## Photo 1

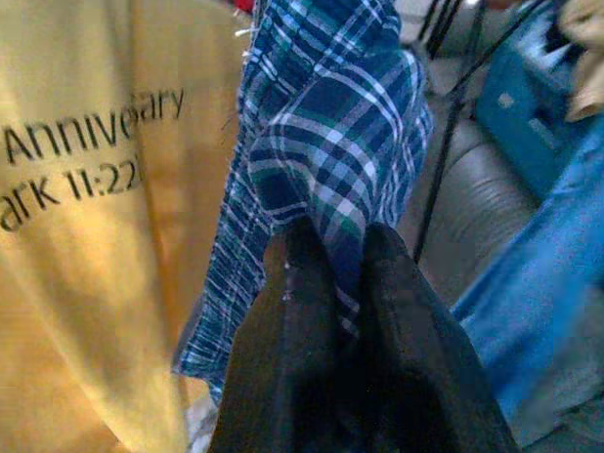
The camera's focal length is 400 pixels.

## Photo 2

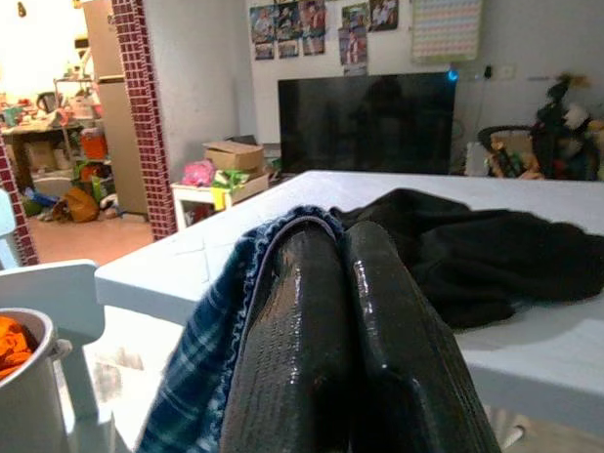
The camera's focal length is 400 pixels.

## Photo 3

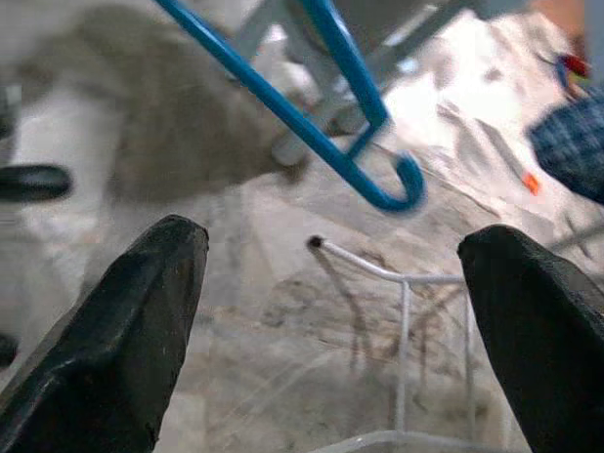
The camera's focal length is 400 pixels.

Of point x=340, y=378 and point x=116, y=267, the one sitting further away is point x=340, y=378.
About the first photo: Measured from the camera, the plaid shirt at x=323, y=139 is 81 millimetres away.
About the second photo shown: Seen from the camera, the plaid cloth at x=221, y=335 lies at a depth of 102 millimetres.
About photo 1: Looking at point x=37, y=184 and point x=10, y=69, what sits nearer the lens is point x=10, y=69.
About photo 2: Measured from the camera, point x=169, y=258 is 564 millimetres away.
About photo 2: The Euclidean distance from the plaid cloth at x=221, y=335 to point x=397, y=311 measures 54 millimetres.
